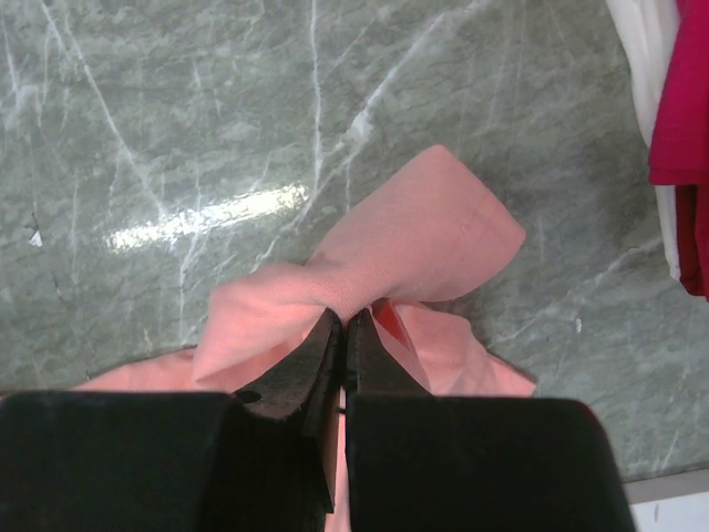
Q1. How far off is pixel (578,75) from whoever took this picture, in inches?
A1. Approx. 10.0 in

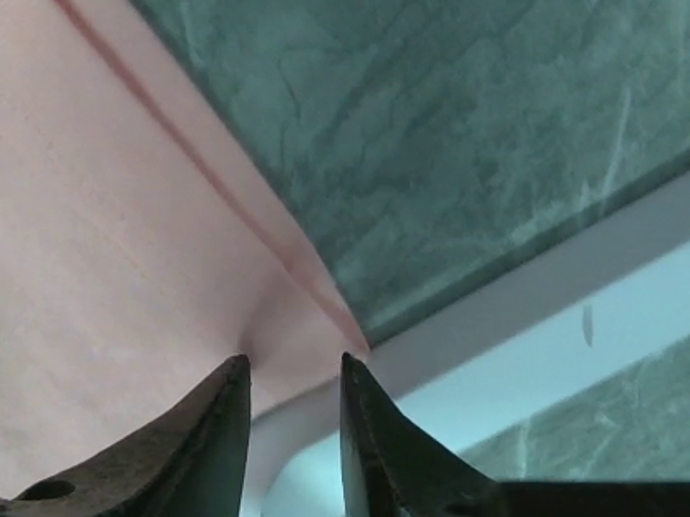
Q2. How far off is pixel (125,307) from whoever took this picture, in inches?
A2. Approx. 5.6 in

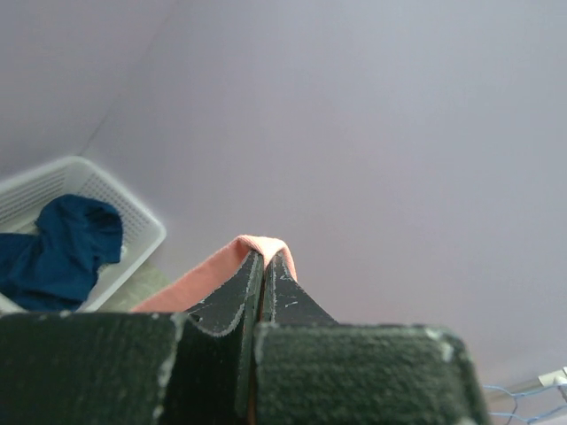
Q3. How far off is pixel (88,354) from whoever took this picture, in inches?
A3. Approx. 1.2 in

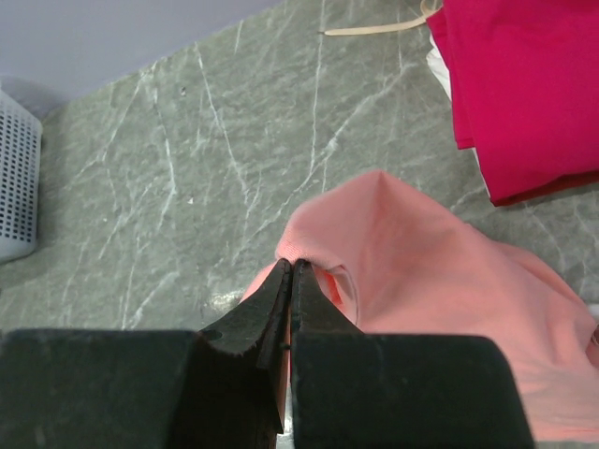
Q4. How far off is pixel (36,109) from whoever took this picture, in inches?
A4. Approx. 28.7 in

